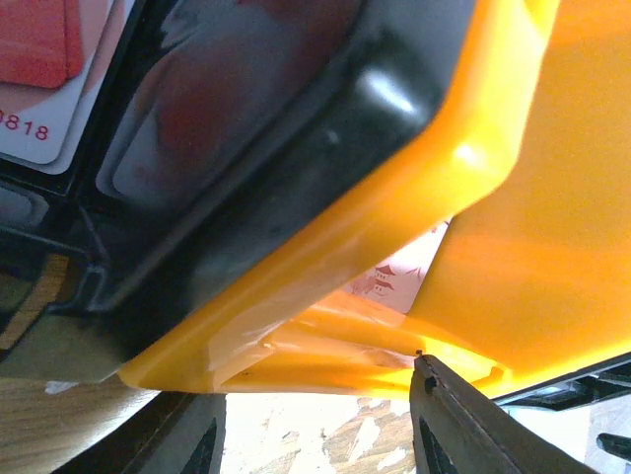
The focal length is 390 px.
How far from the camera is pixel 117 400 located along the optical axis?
92 mm

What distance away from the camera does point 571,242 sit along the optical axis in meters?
0.122

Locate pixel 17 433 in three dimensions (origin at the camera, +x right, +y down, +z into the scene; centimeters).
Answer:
(-6.2, 4.0, 8.0)

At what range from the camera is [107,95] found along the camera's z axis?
7.3cm

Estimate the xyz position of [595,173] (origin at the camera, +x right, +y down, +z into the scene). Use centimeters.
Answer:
(9.1, -2.2, 12.4)

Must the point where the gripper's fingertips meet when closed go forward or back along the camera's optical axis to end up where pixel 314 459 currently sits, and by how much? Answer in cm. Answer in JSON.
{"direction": "forward", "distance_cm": 4.3}

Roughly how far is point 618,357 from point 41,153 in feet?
0.510

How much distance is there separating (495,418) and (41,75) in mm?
96

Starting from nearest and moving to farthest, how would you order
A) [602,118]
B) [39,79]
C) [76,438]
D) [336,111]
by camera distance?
[336,111], [39,79], [76,438], [602,118]

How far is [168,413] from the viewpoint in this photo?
0.218ft

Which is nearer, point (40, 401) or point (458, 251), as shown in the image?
point (40, 401)

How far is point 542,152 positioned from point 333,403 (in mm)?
118

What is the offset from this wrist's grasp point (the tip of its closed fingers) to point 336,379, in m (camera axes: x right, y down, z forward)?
(0.005, -0.001, -0.001)

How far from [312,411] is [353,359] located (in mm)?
54

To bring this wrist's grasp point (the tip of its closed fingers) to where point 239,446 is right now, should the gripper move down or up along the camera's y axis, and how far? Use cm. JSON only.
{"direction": "down", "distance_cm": 2.8}

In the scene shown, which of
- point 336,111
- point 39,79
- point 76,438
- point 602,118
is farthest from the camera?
point 602,118

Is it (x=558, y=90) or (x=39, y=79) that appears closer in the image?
(x=39, y=79)

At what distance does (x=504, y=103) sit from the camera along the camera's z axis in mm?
41

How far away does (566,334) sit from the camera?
0.368 feet

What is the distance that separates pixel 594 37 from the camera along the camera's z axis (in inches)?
5.34

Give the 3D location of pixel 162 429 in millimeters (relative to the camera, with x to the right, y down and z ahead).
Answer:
(-25, 31, 63)

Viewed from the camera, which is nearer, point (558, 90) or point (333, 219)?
point (333, 219)

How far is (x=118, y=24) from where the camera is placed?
0.072 m

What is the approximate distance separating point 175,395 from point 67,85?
0.198 feet

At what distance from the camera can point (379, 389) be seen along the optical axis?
0.103 m

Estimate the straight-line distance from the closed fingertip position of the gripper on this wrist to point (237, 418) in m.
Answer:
0.036
